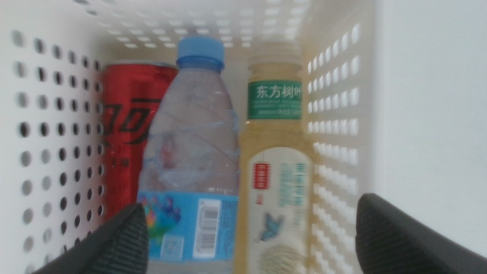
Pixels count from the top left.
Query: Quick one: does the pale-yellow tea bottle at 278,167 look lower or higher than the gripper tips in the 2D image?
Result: higher
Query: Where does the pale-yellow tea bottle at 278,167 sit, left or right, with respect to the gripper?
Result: right
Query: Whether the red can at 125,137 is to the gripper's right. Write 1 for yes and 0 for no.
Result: 0
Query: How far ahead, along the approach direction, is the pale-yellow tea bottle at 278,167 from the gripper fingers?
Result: 10.4 cm
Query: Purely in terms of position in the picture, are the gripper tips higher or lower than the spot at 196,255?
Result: higher
